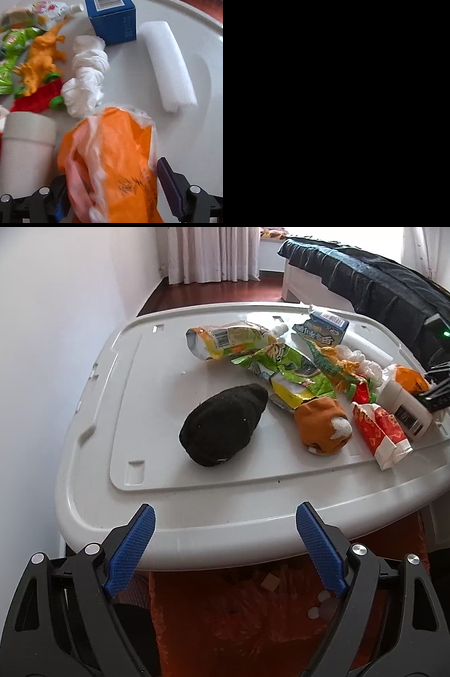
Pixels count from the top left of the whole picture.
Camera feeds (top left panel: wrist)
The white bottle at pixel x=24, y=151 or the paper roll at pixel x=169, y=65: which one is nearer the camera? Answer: The white bottle.
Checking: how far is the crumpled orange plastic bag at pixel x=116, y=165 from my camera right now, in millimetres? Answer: 73 mm.
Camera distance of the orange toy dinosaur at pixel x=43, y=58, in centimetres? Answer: 12.7 cm.
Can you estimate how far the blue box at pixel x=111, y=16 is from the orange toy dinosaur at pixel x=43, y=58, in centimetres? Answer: 7.7 cm.
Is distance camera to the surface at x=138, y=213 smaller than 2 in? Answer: No.
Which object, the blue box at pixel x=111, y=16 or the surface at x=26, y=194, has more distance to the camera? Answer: The blue box at pixel x=111, y=16.
